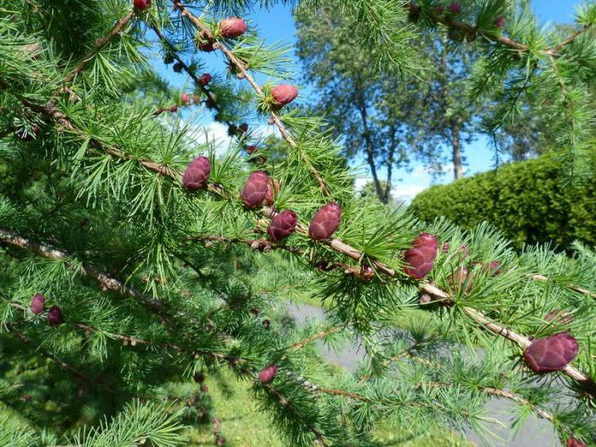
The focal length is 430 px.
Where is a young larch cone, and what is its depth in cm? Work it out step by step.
Location: (551, 352)
Edge pixels: (524, 362), (577, 344)
Apparent size = sqrt((577 - 524)**2 + (362 - 344)**2) = 56 px
Actual size ~ 1.9 cm
Depth = focal length * actual size / apparent size = 430 * 1.9 / 56 = 14.6 cm
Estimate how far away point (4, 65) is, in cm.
15.3
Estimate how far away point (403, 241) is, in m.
0.149
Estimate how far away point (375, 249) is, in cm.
14.9
